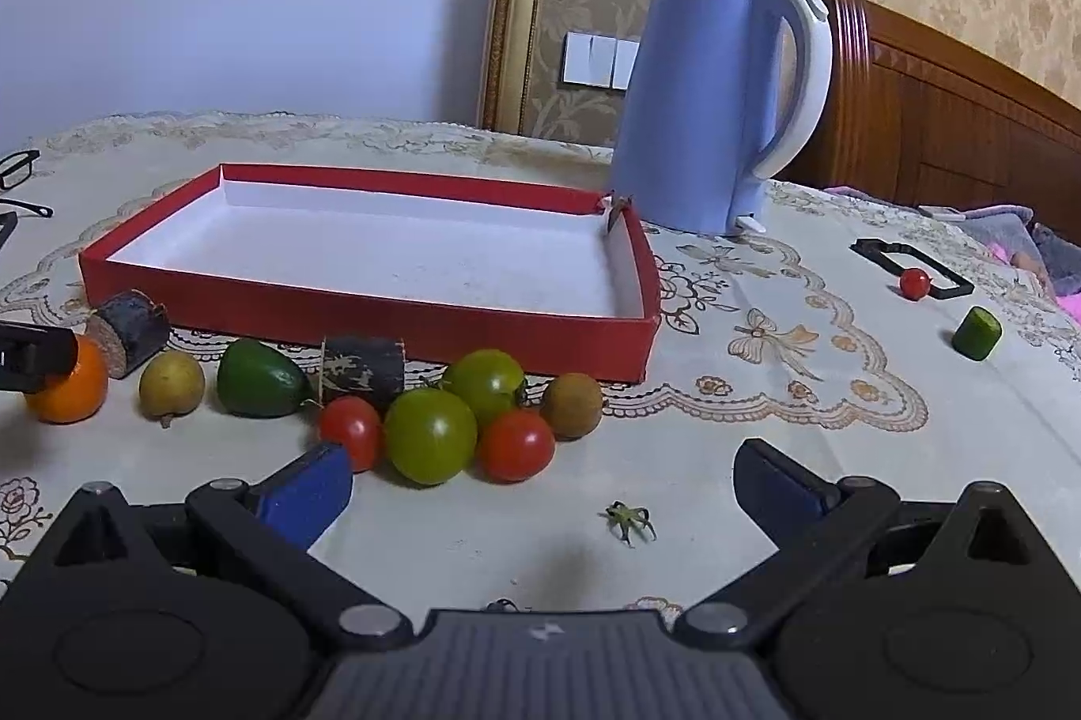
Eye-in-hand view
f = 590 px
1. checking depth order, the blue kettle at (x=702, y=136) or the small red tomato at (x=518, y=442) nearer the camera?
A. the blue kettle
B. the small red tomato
B
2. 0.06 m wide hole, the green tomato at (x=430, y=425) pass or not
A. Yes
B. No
A
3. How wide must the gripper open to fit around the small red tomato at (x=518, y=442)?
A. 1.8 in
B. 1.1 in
B
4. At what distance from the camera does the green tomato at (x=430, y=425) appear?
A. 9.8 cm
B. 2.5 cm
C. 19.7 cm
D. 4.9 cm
C
